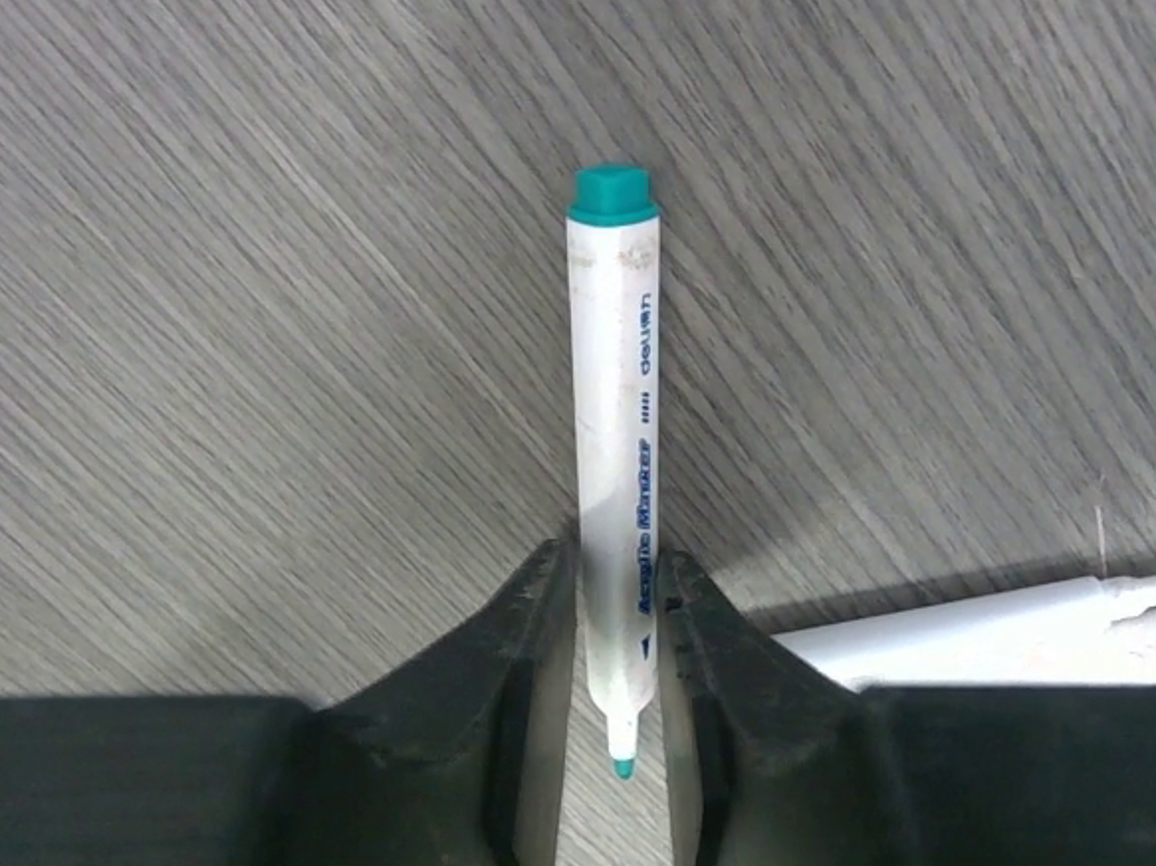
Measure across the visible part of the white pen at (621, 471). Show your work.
Actual span ≈ 1.2 cm
Edges: (578, 471), (655, 471)
Apparent span = 655 − 578 = 77 px
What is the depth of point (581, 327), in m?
0.12
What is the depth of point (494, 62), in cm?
11.8
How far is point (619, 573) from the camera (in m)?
0.14
